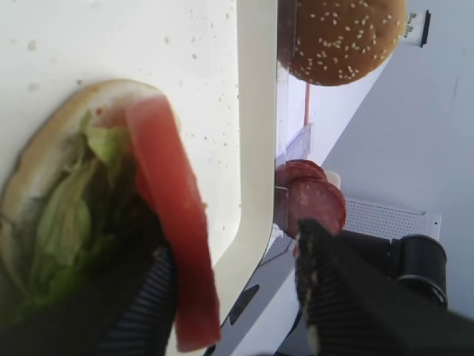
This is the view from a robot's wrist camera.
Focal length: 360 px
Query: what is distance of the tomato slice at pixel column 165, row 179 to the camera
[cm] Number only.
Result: 9.5
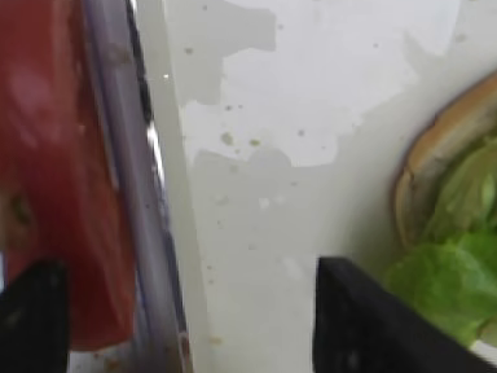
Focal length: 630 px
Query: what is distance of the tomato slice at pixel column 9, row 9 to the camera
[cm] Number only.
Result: 11.7
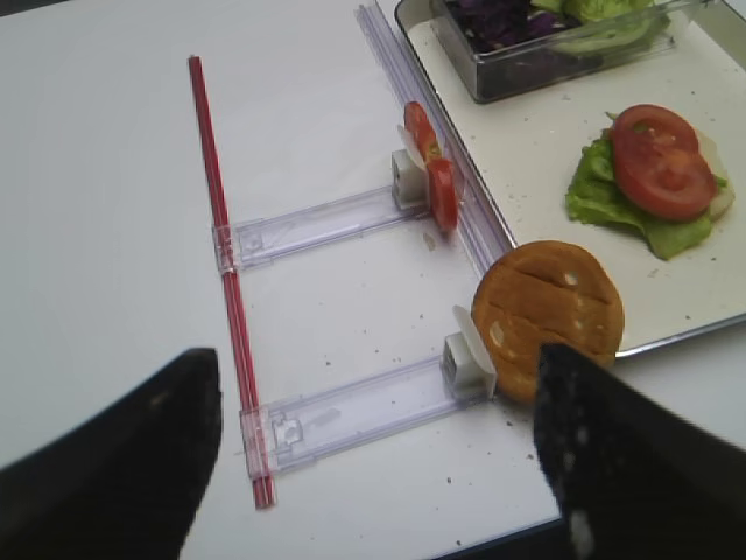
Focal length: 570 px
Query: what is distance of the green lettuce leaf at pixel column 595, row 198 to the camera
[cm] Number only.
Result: 38.2
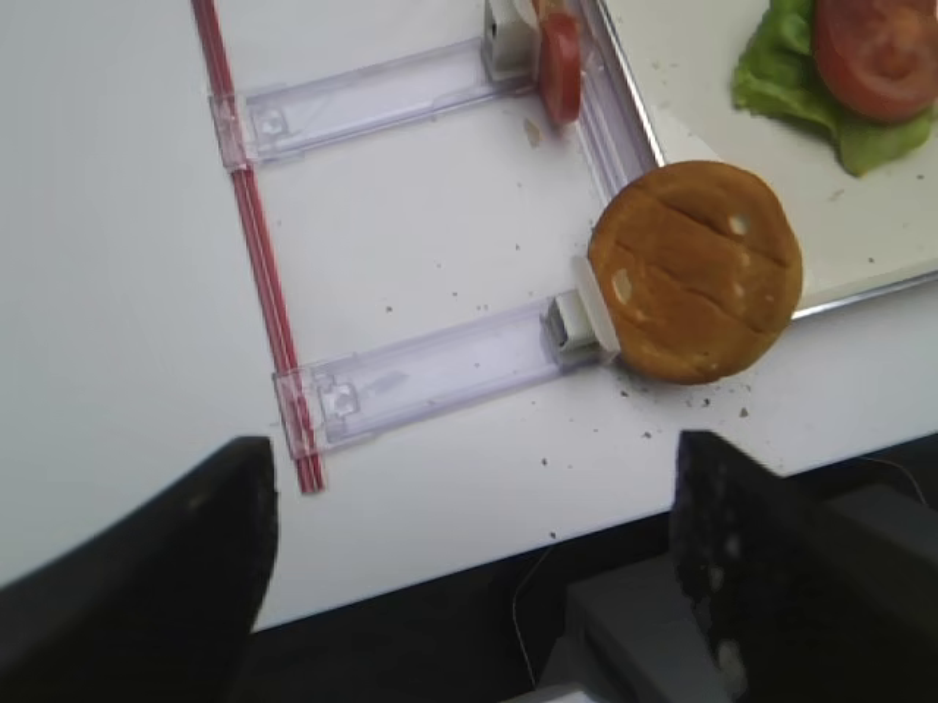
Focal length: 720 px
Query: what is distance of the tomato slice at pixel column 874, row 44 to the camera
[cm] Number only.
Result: 31.0
